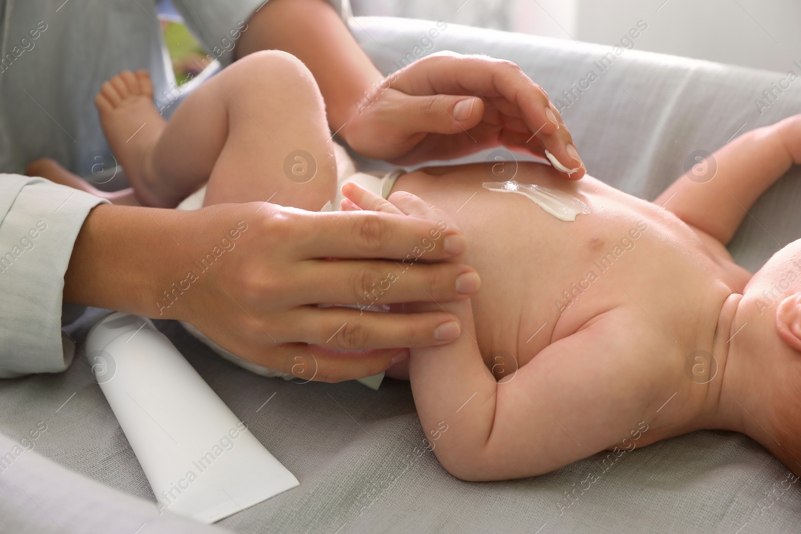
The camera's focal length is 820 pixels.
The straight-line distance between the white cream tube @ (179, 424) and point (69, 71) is 29 cm.
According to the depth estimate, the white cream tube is 38 cm from the camera.
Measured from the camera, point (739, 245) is 48 cm away.
